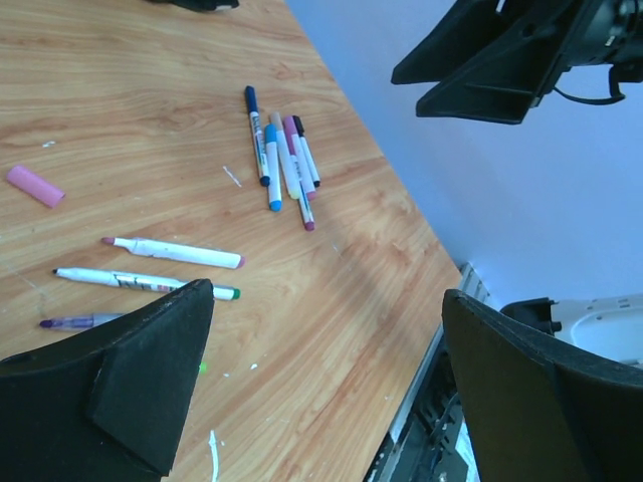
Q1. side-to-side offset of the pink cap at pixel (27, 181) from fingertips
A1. Left: 18.9 cm

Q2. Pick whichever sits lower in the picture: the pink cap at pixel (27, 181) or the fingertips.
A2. The fingertips

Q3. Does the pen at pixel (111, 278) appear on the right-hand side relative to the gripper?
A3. Nope

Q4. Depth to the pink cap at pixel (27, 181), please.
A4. 24.2 cm

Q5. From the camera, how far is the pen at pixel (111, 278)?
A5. 25.2 cm

